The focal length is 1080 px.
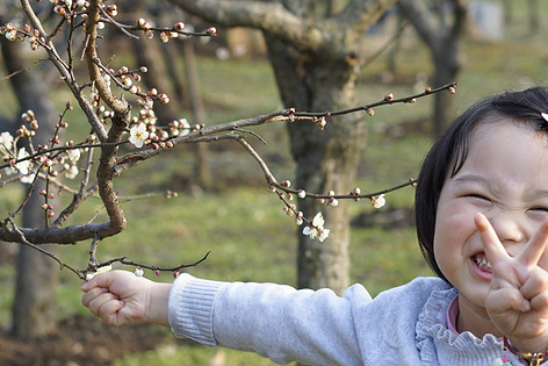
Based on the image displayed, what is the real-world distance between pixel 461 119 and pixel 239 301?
66 centimetres

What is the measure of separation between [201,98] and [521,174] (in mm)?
16977

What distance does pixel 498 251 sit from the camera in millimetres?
1796

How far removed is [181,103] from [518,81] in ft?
48.8

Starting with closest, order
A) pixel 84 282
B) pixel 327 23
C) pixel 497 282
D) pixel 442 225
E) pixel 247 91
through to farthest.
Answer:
1. pixel 497 282
2. pixel 442 225
3. pixel 84 282
4. pixel 327 23
5. pixel 247 91

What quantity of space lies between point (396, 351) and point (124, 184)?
32.9ft

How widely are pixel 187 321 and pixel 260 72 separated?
20921 mm

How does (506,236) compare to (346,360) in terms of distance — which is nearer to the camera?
(506,236)

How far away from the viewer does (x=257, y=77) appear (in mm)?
22525

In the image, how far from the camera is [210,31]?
6.77 feet

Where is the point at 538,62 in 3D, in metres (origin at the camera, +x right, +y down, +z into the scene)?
(6.16, -2.82, 25.01)

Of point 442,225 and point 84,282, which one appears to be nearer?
point 442,225

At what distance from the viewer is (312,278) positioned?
13.3 ft

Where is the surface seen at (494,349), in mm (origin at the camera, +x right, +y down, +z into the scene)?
(452, 341, 2220)

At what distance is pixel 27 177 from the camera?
7.69 feet

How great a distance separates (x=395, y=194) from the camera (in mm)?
12274

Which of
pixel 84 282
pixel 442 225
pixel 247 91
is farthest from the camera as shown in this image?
pixel 247 91

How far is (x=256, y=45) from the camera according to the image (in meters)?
26.3

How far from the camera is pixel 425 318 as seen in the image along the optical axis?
2.38m

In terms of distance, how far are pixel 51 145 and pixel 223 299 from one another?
21.8 inches

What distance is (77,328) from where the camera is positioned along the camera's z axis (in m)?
7.50

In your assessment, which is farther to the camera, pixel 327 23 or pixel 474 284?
pixel 327 23

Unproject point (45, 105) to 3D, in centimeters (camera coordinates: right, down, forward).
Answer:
(-144, -49, 687)
